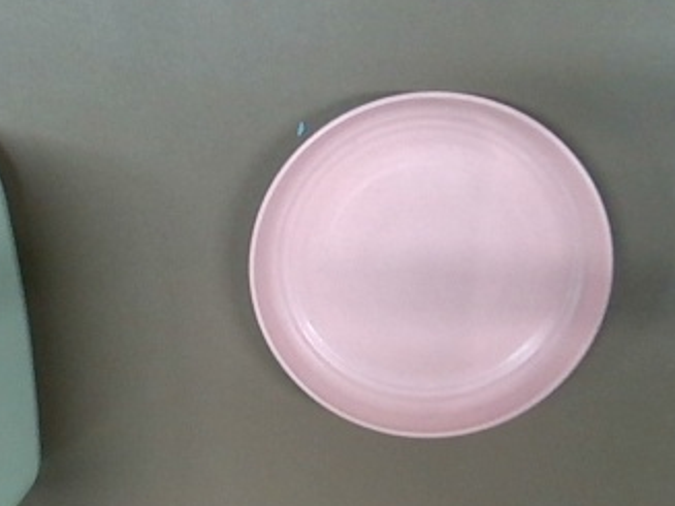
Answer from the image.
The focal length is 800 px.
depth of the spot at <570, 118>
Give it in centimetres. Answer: Roughly 43.8 centimetres from the viewpoint.
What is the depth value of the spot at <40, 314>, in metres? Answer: Around 0.485 metres.
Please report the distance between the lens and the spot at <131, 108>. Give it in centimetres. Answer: Around 44.8 centimetres.
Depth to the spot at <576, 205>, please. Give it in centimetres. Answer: Roughly 43.9 centimetres from the viewpoint.
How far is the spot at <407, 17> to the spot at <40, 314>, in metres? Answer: I get 0.277 metres.
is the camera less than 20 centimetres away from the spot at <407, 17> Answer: No.
